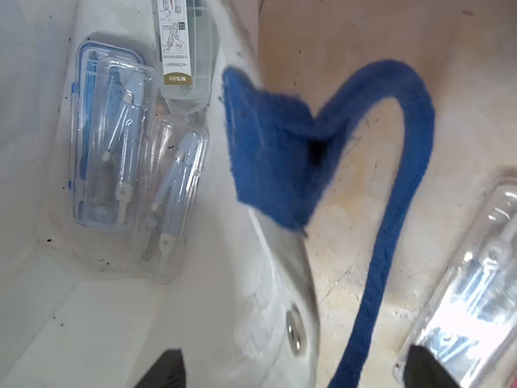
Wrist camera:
### If the image were flipped top to bottom before planning, on which side, left or right, would the blue handle at pixel column 394, row 215 appear?
right

### To keep the blue handle at pixel column 394, row 215 in the shot while discarding one half, right or left, which half goes?
left

